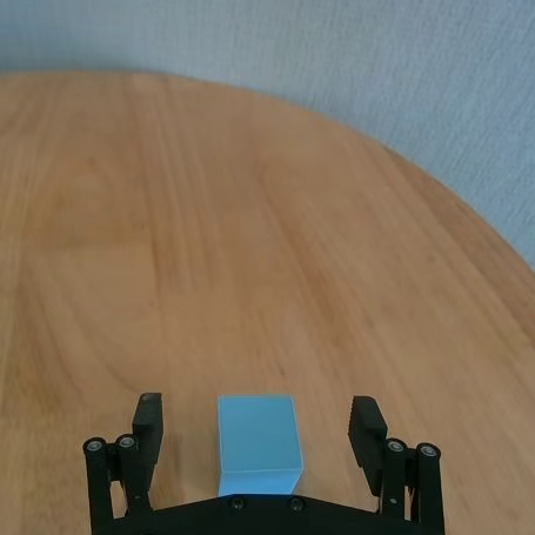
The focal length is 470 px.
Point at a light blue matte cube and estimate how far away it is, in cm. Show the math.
Location: (260, 439)
Edge pixels: (220, 445), (299, 445)
Size in pixels = 299 - 220 = 79 px
Actual size ~ 2.9 cm
Depth = focal length * actual size / size in pixels = 470 * 2.9 / 79 = 17.3 cm
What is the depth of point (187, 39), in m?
0.413
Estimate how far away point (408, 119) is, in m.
0.404
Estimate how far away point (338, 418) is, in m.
0.212
